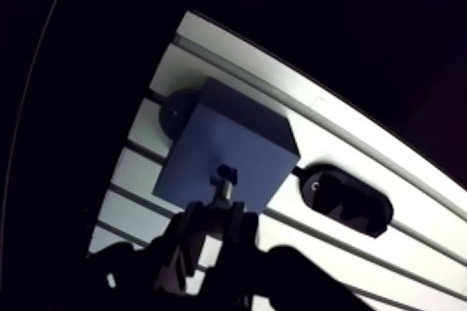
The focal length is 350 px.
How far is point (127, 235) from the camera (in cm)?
33.6
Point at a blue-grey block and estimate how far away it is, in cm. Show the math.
Pixel: (237, 136)
Endpoints: (180, 135), (278, 186)
Size in the image = sqrt((278 - 180)^2 + (186 - 135)^2) = 110 px
Actual size: about 7.3 cm
Distance = focal length * actual size / size in the image = 350 * 7.3 / 110 = 23.2 cm
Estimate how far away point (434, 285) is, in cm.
42.9
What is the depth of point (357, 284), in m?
0.400
